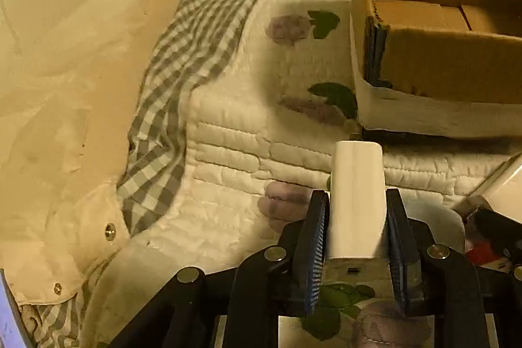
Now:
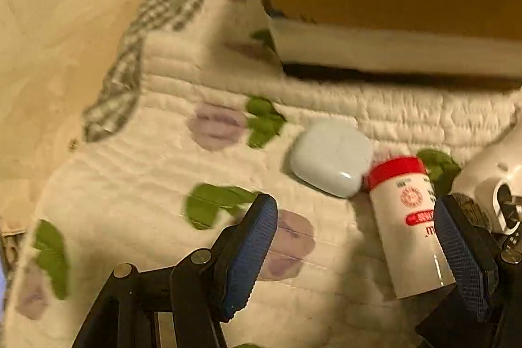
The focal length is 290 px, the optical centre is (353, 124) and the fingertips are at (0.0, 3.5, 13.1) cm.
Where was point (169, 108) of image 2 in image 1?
[228, 184]
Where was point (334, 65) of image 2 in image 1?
[423, 133]
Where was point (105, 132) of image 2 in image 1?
[149, 212]
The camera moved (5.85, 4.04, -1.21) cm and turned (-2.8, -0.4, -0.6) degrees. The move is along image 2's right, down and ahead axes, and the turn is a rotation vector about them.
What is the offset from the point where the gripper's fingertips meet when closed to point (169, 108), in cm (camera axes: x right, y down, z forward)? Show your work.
In image 1: (228, 184)
Lens distortion: too large to triangulate
Depth ≈ 18.7 cm
Right of the camera ≈ -14.0 cm
Down from the camera ≈ -1.2 cm
From the fingertips = (right, down, depth) - fingertips = (-14.0, -1.2, 18.7) - (0.0, 3.5, 13.1) = (-14.0, -4.7, 5.6) cm
Would the fingertips close on that exact spot? no
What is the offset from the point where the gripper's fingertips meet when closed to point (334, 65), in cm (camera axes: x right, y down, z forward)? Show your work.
In image 1: (423, 133)
Lens distortion: small
With the camera's turn undone = (423, 133) rotated by (2.8, 0.4, 0.6) degrees = (425, 120)
Parallax in x = 425 - 334 = 91 px
Pixels from centre = 425 - 353 = 72 px
Depth = (focal length · move right - pixels from centre · move ahead) / parallax = (290 · 5.85 - 72 · (-1.21)) / 91 = (1696.5 - (-87.12)) / 91 = 1783.62 / 91 = 19.6 cm
Right of the camera = (x - centre x) · depth / focal length = (334 - 353) · 19.6 / 290 = -1.3 cm
Down from the camera = (y - centre y) · depth / focal length = (65 - 124) · 19.6 / 290 = -4.0 cm
From the fingertips = (right, down, depth) - fingertips = (-1.3, -4.0, 19.6) - (0.0, 3.5, 13.1) = (-1.3, -7.5, 6.5) cm
Would the fingertips close on that exact spot? no
